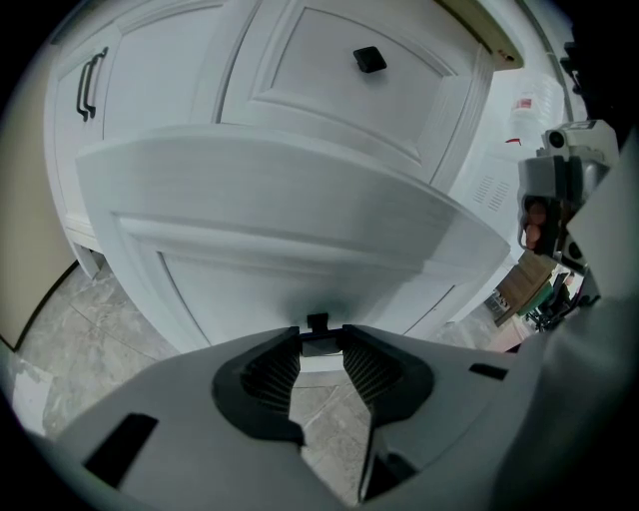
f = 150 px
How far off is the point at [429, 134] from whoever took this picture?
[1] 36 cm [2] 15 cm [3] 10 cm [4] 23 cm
[2] 15 cm
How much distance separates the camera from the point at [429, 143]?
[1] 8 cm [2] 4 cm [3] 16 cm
[3] 16 cm
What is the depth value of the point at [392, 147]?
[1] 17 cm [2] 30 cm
[1] 17 cm
